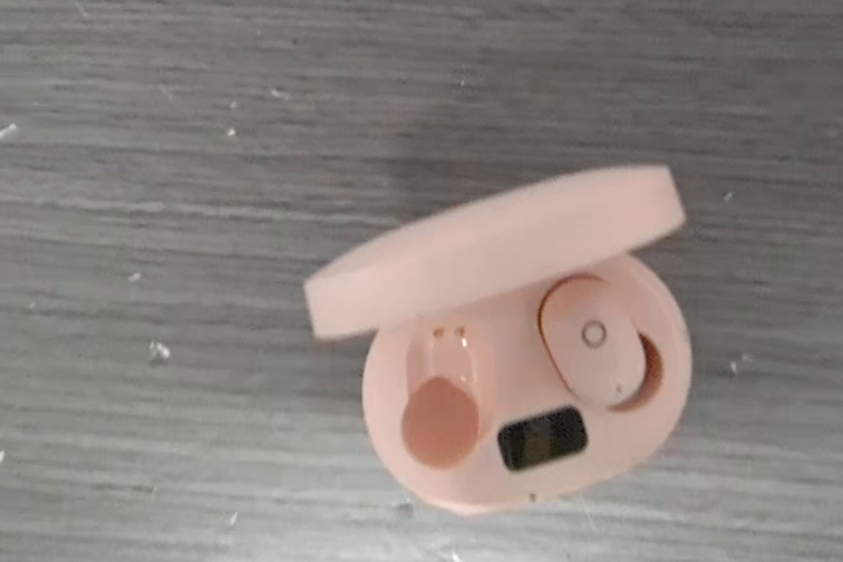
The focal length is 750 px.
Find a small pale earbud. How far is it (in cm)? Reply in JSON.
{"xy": [593, 341], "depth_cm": 12.8}
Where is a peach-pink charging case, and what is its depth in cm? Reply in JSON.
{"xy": [482, 429], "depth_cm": 13.5}
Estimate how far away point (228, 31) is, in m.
0.154
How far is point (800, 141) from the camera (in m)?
0.149
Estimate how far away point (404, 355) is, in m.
0.136
